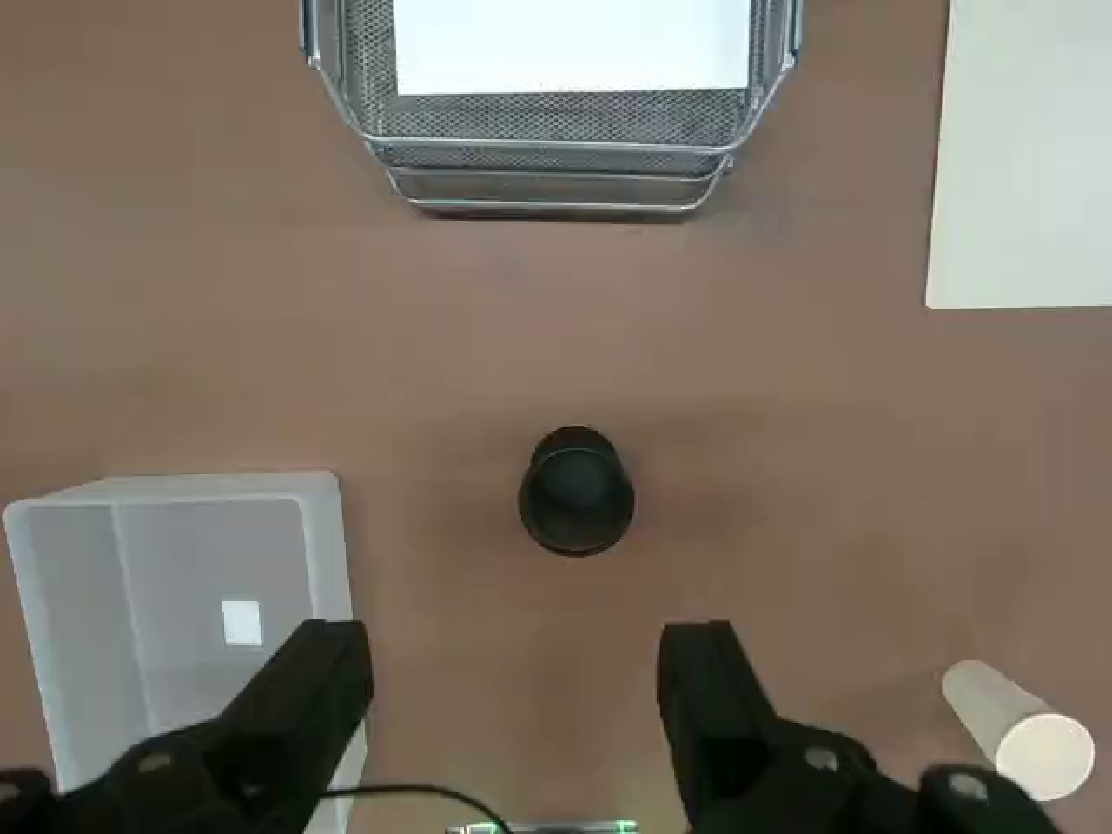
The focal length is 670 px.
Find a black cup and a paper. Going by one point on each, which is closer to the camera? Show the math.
Black cup: pixel (577, 499), depth ≈ 61.0 cm
Paper: pixel (457, 44), depth ≈ 40.1 cm
Comparison: 40.1 < 61.0
Closer to the camera: paper
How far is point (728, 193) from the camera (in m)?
0.569
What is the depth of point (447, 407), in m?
0.608
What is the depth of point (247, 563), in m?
0.638
